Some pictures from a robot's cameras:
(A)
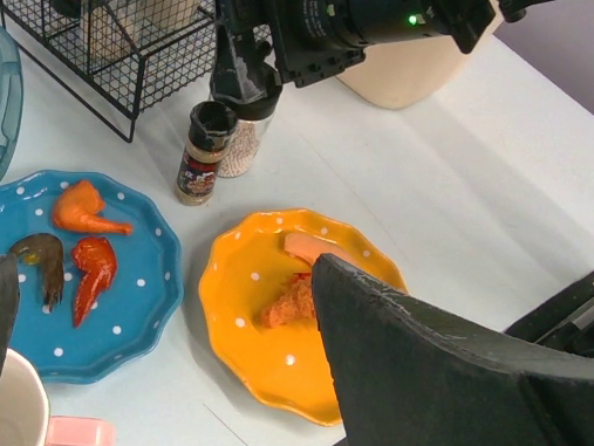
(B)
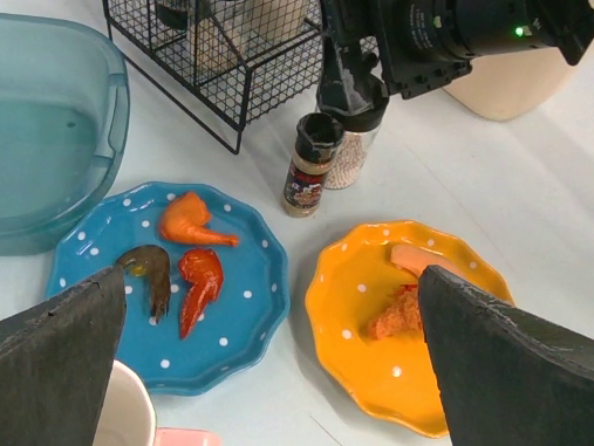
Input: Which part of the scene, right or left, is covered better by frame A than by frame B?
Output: right
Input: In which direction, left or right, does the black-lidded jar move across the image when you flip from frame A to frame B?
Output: right
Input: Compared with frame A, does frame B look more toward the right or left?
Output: left
